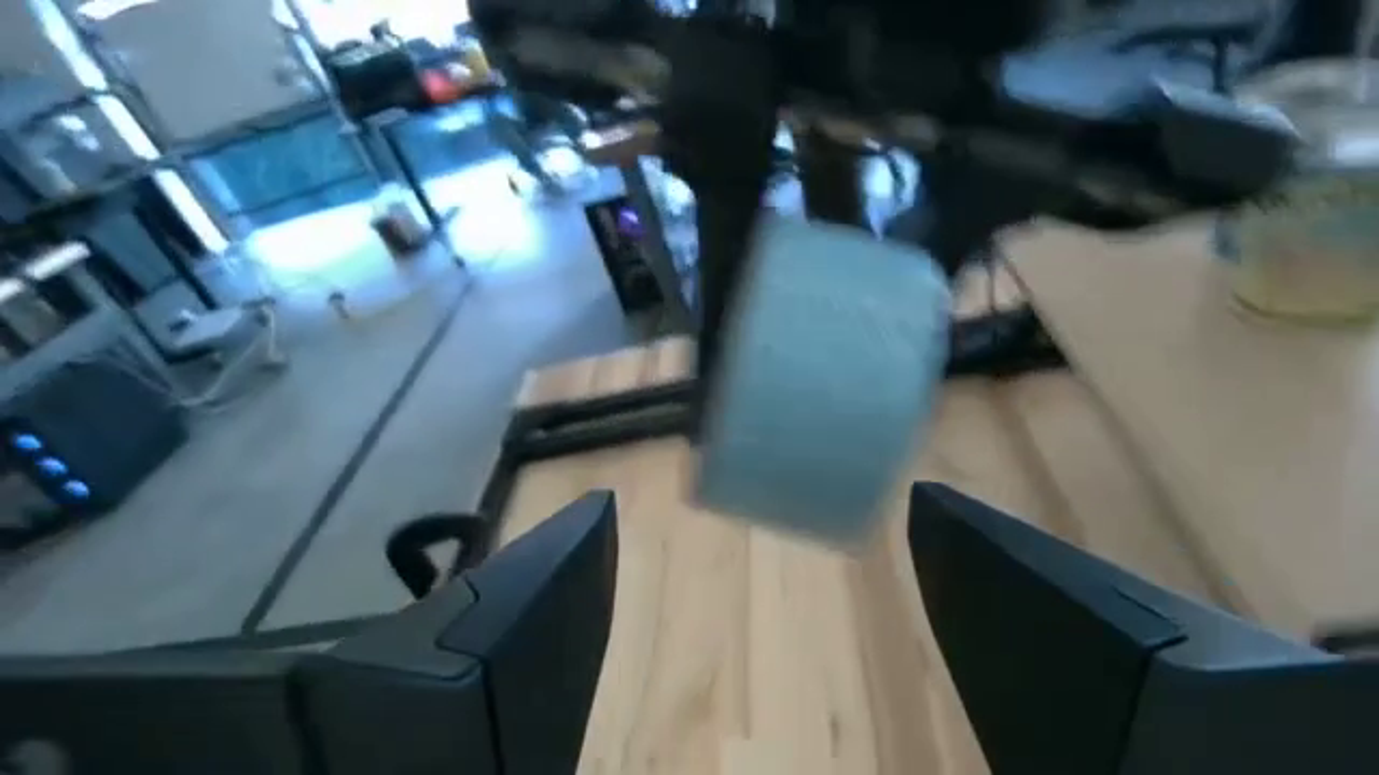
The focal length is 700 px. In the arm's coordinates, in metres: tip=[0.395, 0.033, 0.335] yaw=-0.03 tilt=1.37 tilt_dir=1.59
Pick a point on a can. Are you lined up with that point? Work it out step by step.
Can: pixel (819, 377)
Going straight down, the gripper lands: below the picture
Offset right in the picture ≈ 0.014 m
Offset up in the picture ≈ 0.016 m
Picture right, in the arm's axes = (cos(yaw), sin(yaw)) = (cos(-0.03), sin(-0.03)) = (1.000, -0.030)
Picture up, in the arm's axes = (-sin(yaw), cos(yaw)) = (0.030, 1.000)
Move = offset right * picture right + offset up * picture up = 0.014 * (1.000, -0.030) + 0.016 * (0.030, 1.000) = (0.014, 0.016) m
Goal = tip + move = (0.395, 0.033) + (0.014, 0.016) = (0.409, 0.049) m
Length of the move = sqrt(0.014^2 + 0.016^2) = 0.021 m
Lined up (within 0.02 m)? 0.021 >= 0.02, so no
